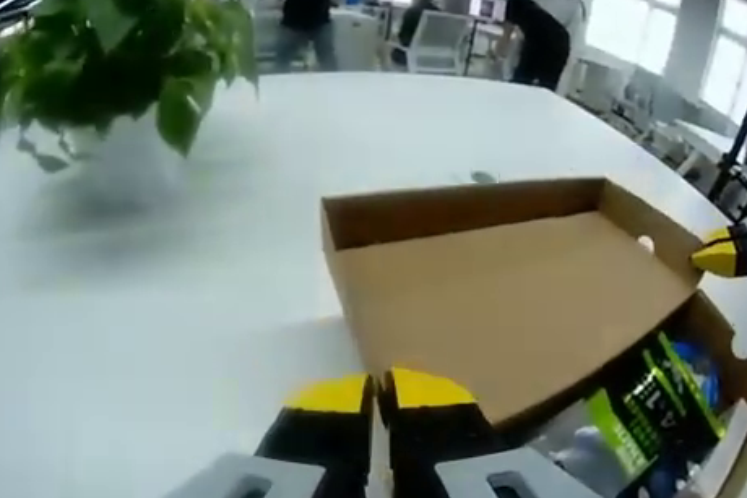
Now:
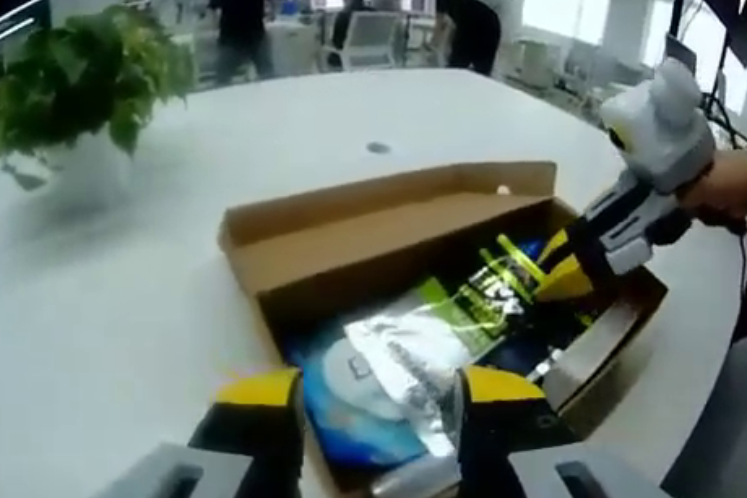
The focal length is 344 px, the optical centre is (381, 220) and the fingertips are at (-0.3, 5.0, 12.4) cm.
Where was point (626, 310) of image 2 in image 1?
[745, 413]
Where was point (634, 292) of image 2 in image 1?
out of view
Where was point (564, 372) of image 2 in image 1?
[698, 491]
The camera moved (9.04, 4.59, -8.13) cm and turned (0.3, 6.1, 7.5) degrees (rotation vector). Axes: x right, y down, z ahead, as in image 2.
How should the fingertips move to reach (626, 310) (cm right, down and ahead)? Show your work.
In image 1: (745, 413)
Lens distortion: too large to triangulate
Estimated depth ~ 22.5 cm
Right of the camera ~ 20.3 cm
Down from the camera ~ 7.5 cm
Offset = (right, down, depth) - fingertips = (20.3, 7.5, 22.5) - (-0.3, 5.0, 12.4) = (20.6, 2.5, 10.1) cm
Is that point where the fingertips would close? no
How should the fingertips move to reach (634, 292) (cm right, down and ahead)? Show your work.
In image 1: out of view, so can't triangulate
Estimated depth ~ 23.9 cm
Right of the camera ~ 22.4 cm
Down from the camera ~ 6.4 cm
Offset = (right, down, depth) - fingertips = (22.4, 6.4, 23.9) - (-0.3, 5.0, 12.4) = (22.7, 1.4, 11.5) cm
Is that point where the fingertips would close? no
